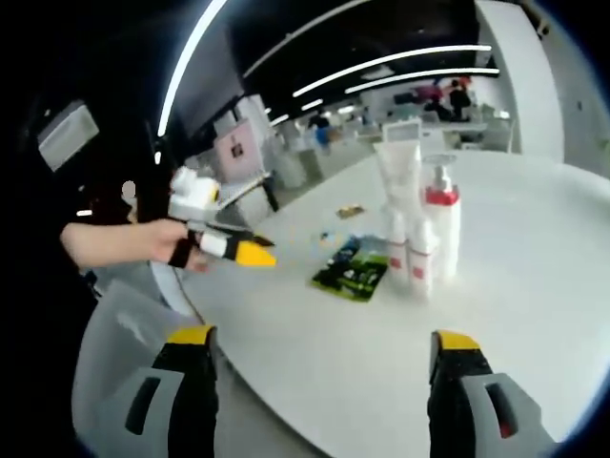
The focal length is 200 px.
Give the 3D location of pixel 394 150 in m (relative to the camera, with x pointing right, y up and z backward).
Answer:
(0.088, 0.102, -0.205)

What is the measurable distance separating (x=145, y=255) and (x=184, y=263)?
69 millimetres

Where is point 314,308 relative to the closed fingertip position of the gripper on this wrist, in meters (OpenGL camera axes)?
(-0.017, -0.046, -0.156)

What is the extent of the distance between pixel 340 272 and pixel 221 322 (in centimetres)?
23.2

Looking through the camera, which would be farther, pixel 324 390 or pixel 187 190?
pixel 187 190

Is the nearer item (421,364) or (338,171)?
(421,364)

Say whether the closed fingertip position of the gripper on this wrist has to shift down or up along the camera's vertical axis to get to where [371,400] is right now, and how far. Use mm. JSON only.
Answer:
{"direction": "down", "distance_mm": 103}

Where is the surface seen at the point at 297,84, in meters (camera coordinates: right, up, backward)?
(-0.482, 3.725, -3.821)

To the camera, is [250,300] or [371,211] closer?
[250,300]

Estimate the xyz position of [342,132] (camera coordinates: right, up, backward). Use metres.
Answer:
(0.409, 1.761, -2.992)

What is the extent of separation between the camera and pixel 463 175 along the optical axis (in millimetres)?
506

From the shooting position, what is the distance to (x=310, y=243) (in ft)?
1.476

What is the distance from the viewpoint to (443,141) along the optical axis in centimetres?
179.0

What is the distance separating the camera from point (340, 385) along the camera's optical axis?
17.2 cm

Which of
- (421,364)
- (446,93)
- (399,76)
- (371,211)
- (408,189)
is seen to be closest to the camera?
(421,364)

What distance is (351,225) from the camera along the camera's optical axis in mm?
459

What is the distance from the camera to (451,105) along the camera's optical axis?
2750 millimetres

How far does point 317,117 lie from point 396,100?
197.0 cm

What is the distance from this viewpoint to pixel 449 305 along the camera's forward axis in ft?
0.671

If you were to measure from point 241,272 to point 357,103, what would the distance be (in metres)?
4.929

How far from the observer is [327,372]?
19.1cm

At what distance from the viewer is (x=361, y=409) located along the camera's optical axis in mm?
142

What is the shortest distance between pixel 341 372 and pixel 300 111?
211.85 inches

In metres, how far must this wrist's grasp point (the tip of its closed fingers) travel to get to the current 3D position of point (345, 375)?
0.108

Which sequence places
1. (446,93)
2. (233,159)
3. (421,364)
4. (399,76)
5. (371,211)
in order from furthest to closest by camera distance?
(399,76) > (446,93) > (233,159) > (371,211) > (421,364)

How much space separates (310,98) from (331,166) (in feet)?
8.703

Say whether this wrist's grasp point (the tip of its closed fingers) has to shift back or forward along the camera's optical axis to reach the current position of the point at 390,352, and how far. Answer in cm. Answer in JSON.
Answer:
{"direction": "forward", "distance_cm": 6.0}
